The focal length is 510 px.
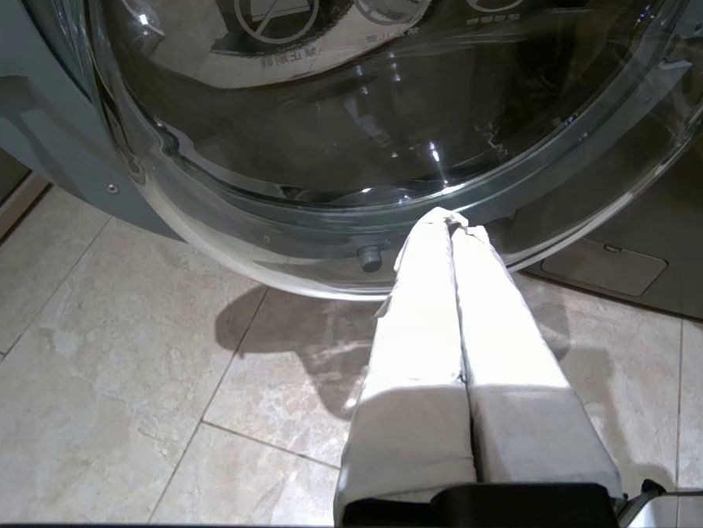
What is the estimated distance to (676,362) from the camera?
72.1cm

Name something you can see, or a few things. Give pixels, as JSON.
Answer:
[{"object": "glass door", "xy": [388, 133]}]

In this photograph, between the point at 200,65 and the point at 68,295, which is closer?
the point at 200,65

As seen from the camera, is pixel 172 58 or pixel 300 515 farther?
pixel 300 515

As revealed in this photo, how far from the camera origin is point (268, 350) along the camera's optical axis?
0.788m

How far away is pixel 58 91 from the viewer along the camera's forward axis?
309mm

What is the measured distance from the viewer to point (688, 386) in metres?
0.701

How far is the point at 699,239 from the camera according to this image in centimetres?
60.5

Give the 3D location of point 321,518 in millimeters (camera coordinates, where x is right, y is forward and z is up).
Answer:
(-38, 663, -330)

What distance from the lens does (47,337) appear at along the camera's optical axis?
842 mm

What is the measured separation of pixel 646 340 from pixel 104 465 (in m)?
0.804

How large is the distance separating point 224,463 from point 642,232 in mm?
638

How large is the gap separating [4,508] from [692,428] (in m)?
0.936

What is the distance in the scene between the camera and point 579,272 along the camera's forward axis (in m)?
0.749

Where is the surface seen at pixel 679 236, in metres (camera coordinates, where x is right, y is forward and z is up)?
(0.421, 0.612, 0.036)

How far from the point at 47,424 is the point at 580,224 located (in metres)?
0.771

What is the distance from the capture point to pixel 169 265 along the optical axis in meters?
0.886

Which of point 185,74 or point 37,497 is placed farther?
point 37,497
